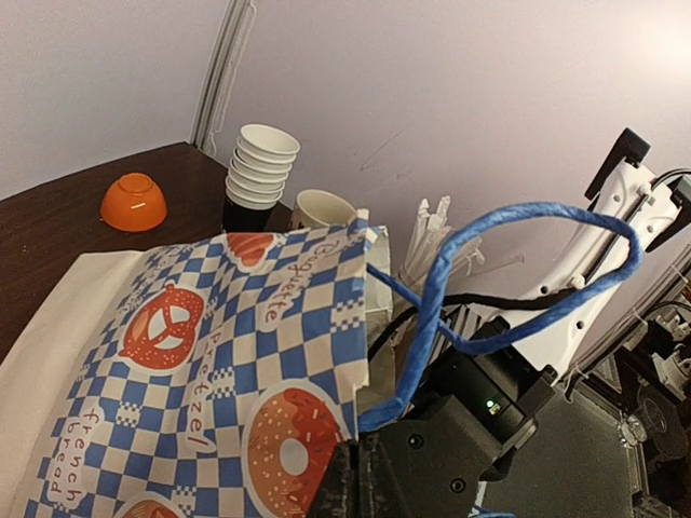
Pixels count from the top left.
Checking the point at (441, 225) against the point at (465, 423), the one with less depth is the point at (465, 423).
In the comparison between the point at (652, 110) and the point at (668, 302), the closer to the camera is the point at (652, 110).
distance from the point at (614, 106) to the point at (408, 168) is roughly 39.2 cm
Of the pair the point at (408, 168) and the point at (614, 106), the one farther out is the point at (408, 168).
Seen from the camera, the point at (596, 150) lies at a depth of 49.3 cm.
